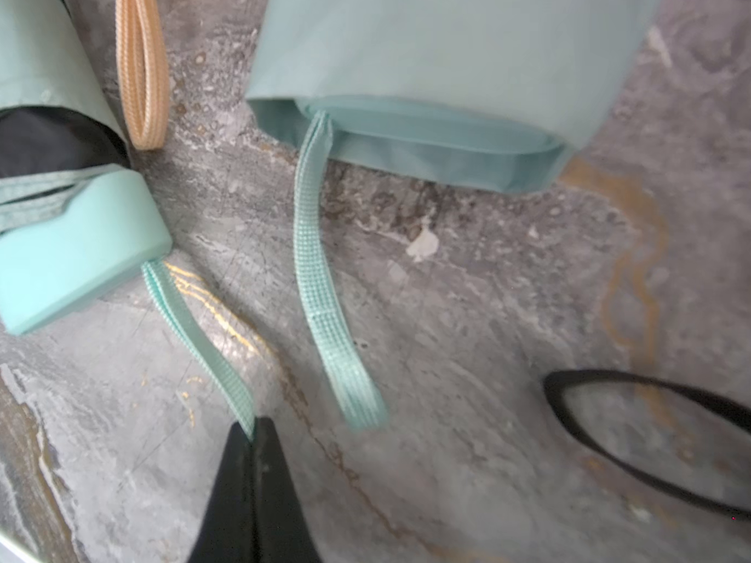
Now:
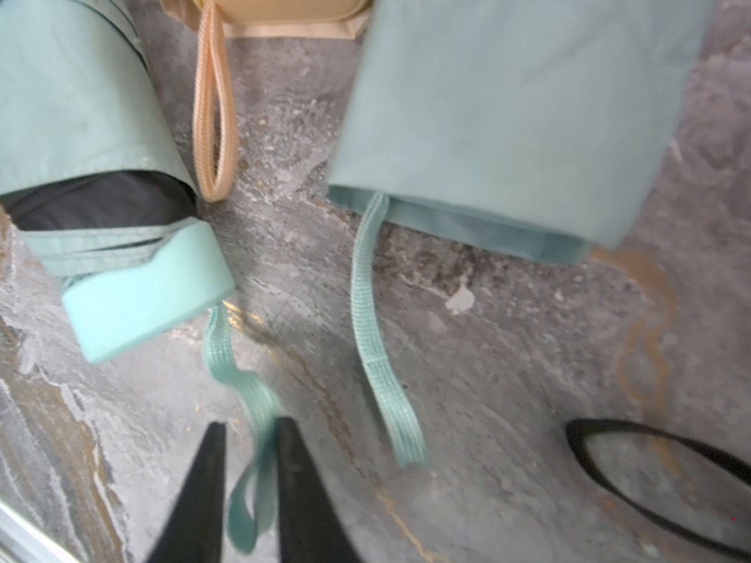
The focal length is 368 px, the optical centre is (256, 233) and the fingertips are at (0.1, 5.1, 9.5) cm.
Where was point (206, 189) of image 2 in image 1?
[137, 136]
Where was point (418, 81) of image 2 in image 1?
out of view
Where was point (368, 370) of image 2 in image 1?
[312, 324]
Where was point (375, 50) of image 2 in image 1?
out of view
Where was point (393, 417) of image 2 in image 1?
[339, 375]
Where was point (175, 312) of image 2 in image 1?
[97, 270]
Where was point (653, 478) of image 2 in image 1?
[643, 434]
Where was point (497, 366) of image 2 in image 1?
[465, 317]
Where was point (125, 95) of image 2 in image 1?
[25, 22]
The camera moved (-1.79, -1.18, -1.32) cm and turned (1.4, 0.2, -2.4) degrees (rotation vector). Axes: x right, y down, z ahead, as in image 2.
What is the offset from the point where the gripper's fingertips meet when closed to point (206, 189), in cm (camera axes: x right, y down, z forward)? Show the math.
In image 1: (137, 136)
Lens distortion: small
With the camera's turn undone = (137, 136) rotated by (-1.4, -0.2, 2.4) degrees = (140, 141)
Disparity in x = 140 - 206 = -66 px
Pixels from centre = 140 - 256 = -116 px
Depth = (focal length * move right - pixels from centre * move ahead) / disparity = (368 * (-1.79) - (-116) * (-1.32)) / (-66) = (-658.72 - 153.12) / (-66) = -811.84 / (-66) = 12.3 cm
Right of the camera = (x - centre x) * depth / focal length = (206 - 256) * 12.3 / 368 = -1.7 cm
Down from the camera = (y - centre y) * depth / focal length = (189 - 233) * 12.3 / 368 = -1.5 cm
Offset = (right, down, depth) - fingertips = (-1.7, -1.5, 12.3) - (0.1, 5.1, 9.5) = (-1.8, -6.6, 2.8) cm
Would closing now pinch that exact spot? no
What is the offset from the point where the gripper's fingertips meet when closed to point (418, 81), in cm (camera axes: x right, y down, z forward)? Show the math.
In image 1: out of view, so can't triangulate
Depth by eye ≈ 7.6 cm
Right of the camera ≈ 3.4 cm
Down from the camera ≈ -2.9 cm
Offset = (right, down, depth) - fingertips = (3.4, -2.9, 7.6) - (0.1, 5.1, 9.5) = (3.3, -8.0, -1.9) cm
Would closing now pinch that exact spot? no
